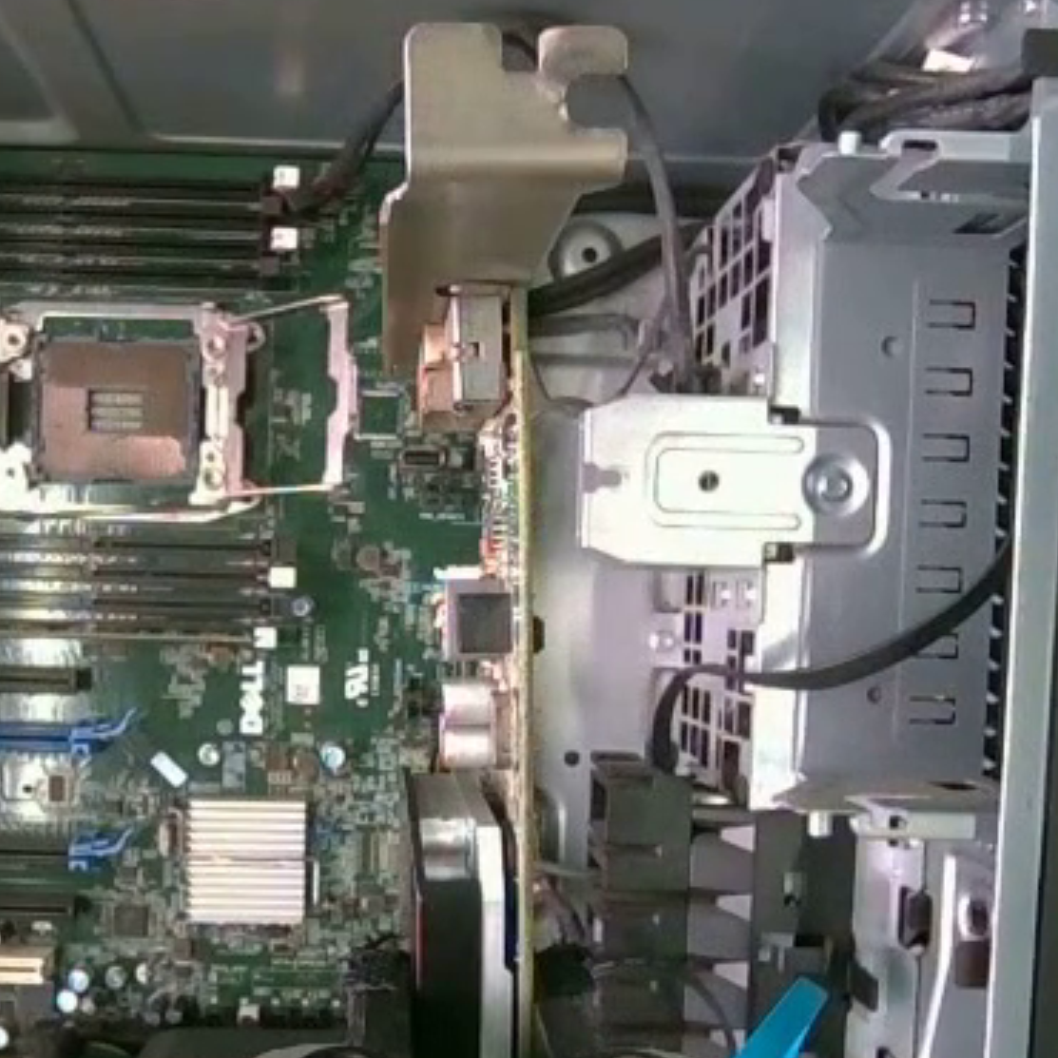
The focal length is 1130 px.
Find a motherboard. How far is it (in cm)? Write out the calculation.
Position in the image: (109, 583)
Edge pixels: (77, 155), (90, 1016)
Size in pixels = sqrt((90 - 77)**2 + (1016 - 155)**2) = 861 px
True size ~ 30.5 cm
Distance = focal length * true size / size in pixels = 1130 * 30.5 / 861 = 40.0 cm
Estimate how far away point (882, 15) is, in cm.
29.5
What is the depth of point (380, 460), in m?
0.402
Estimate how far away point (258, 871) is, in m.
0.401
